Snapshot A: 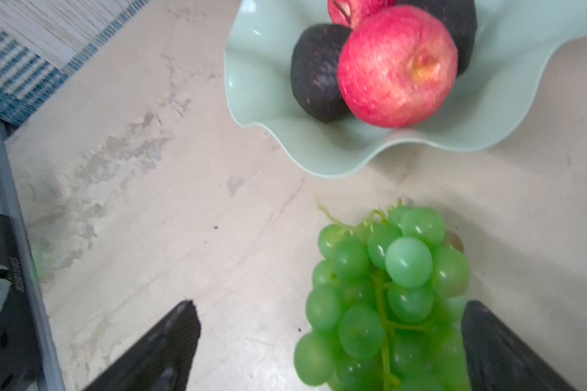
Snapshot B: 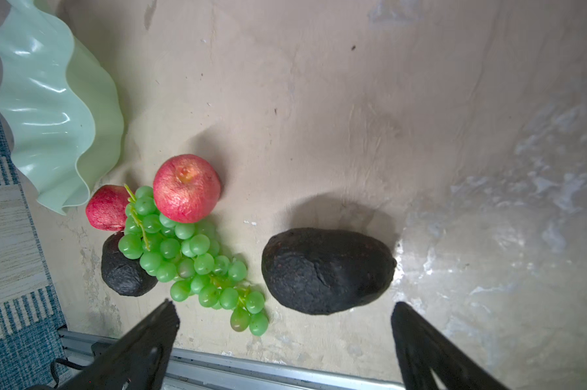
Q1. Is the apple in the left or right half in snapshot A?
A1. right

